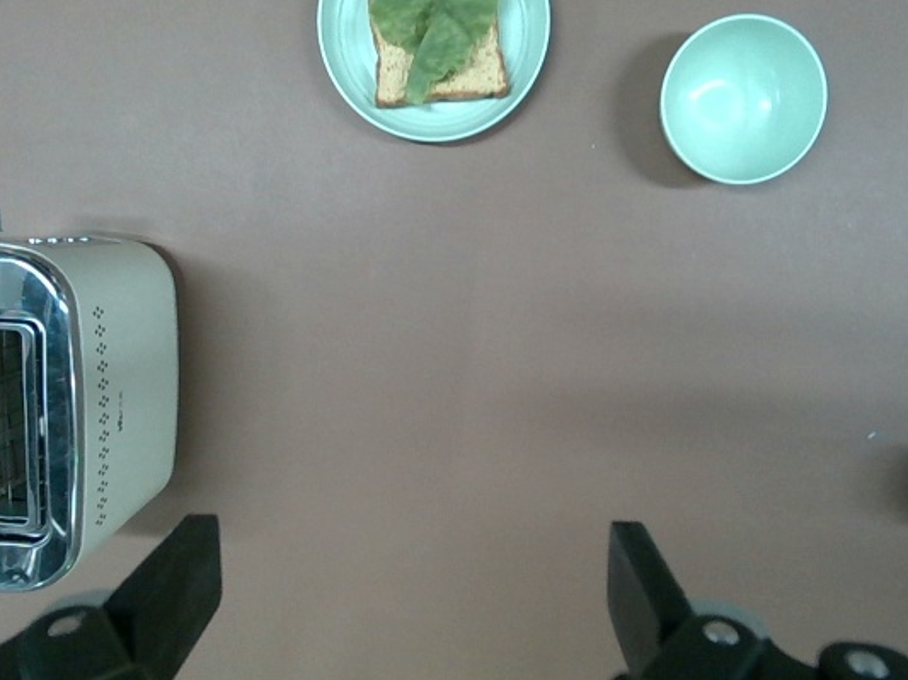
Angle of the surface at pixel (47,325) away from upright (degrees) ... 82
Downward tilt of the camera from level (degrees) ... 80
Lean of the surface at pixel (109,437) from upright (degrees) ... 1
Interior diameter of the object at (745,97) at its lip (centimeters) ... 12.1
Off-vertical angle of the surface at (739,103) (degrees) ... 82
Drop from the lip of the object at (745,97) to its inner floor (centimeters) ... 4.1
